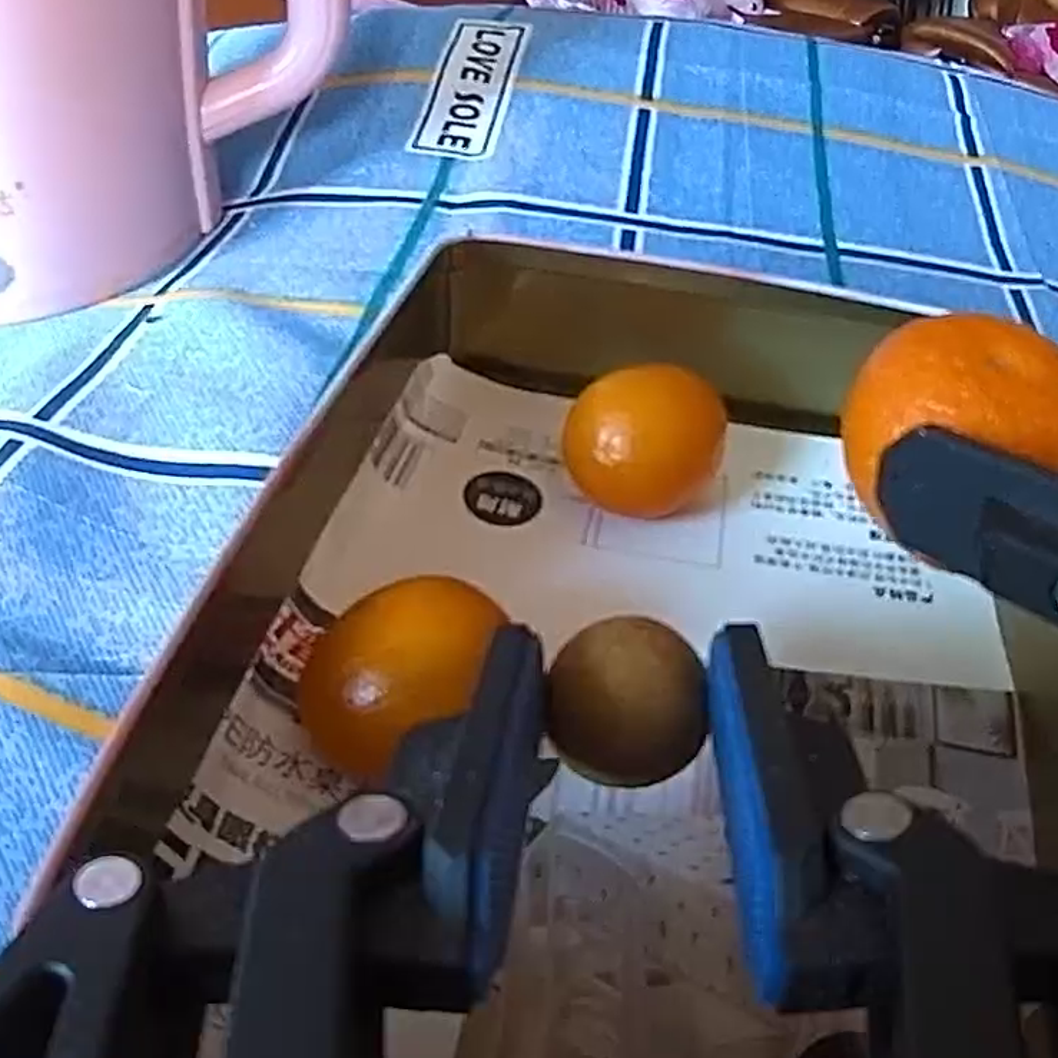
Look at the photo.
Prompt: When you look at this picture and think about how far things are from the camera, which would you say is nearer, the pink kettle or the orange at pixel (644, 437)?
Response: The orange

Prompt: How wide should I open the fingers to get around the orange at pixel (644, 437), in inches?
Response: 1.4 inches

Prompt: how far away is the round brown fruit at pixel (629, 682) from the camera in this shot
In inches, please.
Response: 4.6 inches

